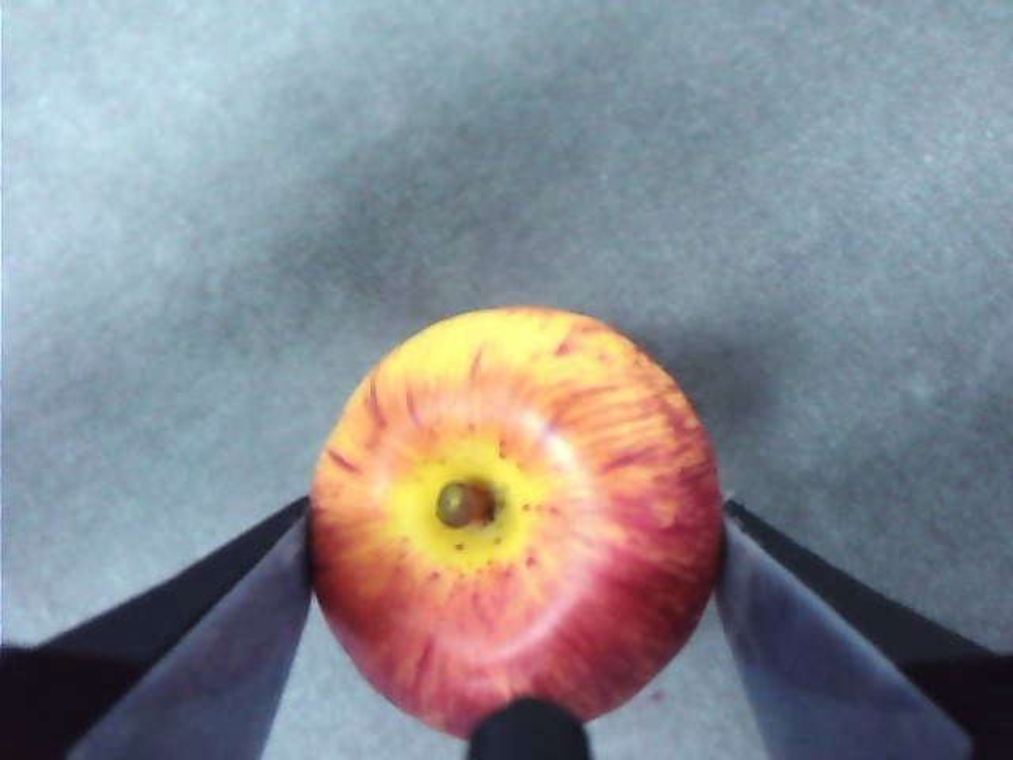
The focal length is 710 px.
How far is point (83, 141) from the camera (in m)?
0.189
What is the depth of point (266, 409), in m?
0.178
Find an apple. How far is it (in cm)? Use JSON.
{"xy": [515, 497], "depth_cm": 11.6}
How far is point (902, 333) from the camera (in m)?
0.171
